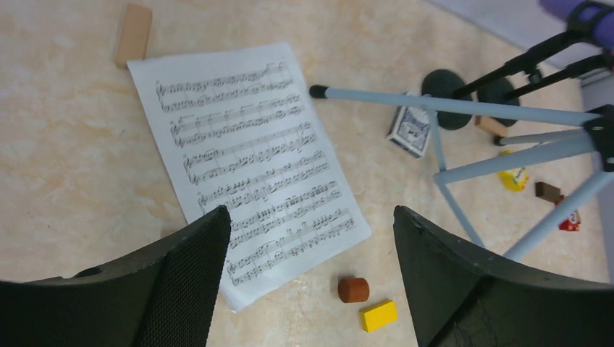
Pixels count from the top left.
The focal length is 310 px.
### How much reach is still needed along the approach axis to get level with the yellow owl brick?
4.0 centimeters.

### is the gripper right of the yellow owl brick
No.

### From the jaws, how far left or right is the grey-blue pole at pixel [570, 147]?
Right: 25.3 centimeters.

### How far is it, along the gripper's heading, from the fingertips to the grey-blue pole at pixel [570, 147]?
13.4 centimeters.

